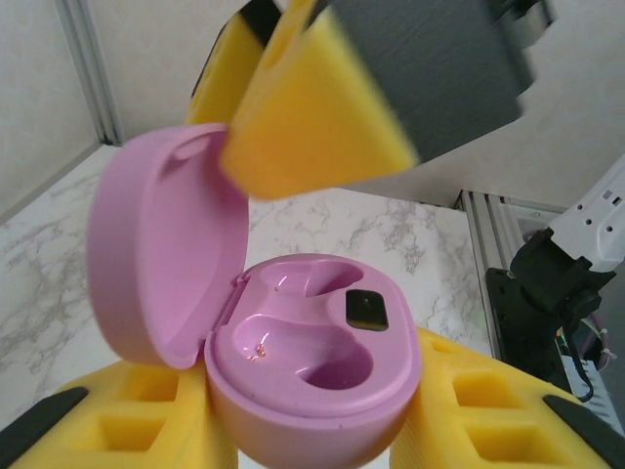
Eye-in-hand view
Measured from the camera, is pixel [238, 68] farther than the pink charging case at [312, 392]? Yes
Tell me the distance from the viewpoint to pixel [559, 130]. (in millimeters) About 627 mm from the camera.
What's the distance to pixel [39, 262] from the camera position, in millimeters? I'd say 511 mm.
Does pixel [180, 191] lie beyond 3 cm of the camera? Yes
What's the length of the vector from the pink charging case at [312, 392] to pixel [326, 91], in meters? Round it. approx 0.05 m
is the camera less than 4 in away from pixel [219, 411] Yes
